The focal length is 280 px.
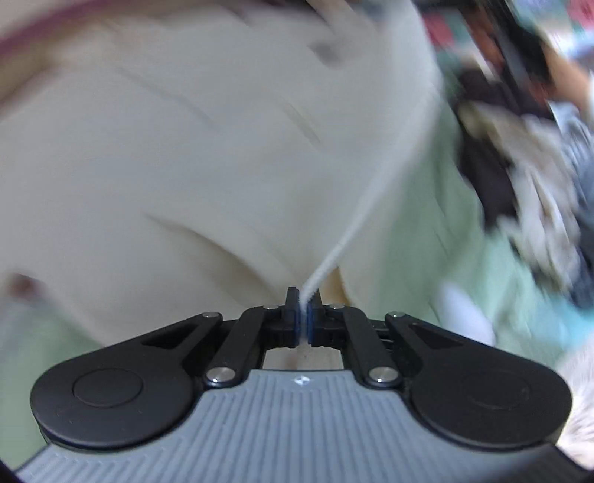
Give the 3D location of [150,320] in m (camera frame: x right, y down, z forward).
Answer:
(-0.120, 0.067, 0.189)

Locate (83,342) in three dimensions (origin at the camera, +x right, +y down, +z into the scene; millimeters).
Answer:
(-173, 84, 157)

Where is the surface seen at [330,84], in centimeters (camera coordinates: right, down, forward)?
(5.0, -25.9, 42.3)

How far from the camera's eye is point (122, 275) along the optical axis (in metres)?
0.195

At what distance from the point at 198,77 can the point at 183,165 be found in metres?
0.181

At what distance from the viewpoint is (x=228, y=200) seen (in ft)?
0.848

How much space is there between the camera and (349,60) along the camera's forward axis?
519 mm

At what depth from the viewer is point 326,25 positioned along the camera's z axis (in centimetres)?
63.6

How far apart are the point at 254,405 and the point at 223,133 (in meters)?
0.301

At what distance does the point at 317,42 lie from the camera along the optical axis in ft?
1.746

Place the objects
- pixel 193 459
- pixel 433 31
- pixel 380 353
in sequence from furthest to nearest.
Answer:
pixel 433 31
pixel 380 353
pixel 193 459

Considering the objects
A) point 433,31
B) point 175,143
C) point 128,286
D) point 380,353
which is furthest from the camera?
point 433,31

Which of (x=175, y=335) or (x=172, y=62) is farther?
(x=172, y=62)

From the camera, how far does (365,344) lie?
0.253 feet

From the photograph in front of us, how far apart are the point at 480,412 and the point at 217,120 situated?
13.70 inches

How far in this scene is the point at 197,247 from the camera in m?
0.229

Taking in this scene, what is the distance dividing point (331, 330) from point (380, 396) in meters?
0.047

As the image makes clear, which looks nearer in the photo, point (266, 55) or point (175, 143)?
point (175, 143)

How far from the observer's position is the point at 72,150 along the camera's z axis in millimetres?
224

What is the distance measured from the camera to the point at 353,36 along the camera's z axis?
2.122 feet

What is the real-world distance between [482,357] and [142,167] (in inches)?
11.81

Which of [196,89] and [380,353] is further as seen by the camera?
[196,89]

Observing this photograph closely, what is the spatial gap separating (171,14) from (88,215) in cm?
47.3
